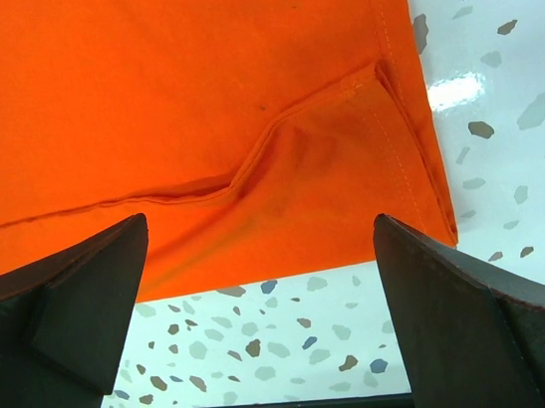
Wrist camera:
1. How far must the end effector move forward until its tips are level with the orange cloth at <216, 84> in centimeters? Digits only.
10.5
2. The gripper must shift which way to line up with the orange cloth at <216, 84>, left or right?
left
